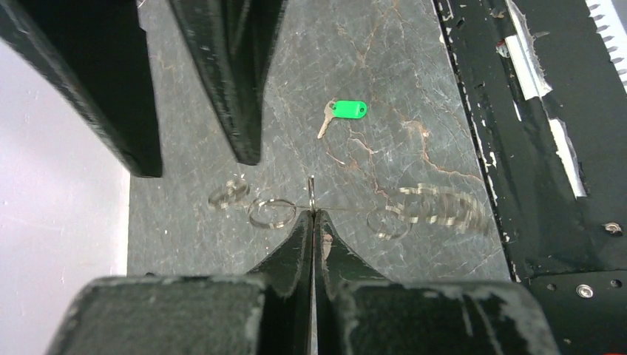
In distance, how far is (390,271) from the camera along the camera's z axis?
1.134ft

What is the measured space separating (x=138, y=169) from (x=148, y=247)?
23.65 inches

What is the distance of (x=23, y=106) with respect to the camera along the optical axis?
0.628 meters

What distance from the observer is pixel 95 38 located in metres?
0.105

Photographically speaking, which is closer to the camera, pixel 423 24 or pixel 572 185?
pixel 572 185

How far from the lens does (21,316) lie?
551 millimetres

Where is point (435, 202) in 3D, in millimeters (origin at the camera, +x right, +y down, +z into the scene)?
(121, 24, 331)

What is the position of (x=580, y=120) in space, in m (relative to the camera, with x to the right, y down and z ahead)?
(0.222, -0.050, 0.269)

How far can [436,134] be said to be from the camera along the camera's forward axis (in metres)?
0.340

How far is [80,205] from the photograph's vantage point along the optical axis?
66.4 centimetres

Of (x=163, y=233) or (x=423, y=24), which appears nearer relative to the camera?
(x=423, y=24)

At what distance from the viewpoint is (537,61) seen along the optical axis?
0.294 meters

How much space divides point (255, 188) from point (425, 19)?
319 mm

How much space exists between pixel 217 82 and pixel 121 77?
4.5cm

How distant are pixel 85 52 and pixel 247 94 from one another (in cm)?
5.2

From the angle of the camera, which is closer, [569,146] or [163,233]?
[569,146]

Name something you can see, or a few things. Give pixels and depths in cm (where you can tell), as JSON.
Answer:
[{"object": "small rings", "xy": [436, 208]}, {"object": "key", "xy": [344, 111], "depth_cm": 40.9}, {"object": "keyring", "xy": [311, 189]}]

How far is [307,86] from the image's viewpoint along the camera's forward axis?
0.457 meters
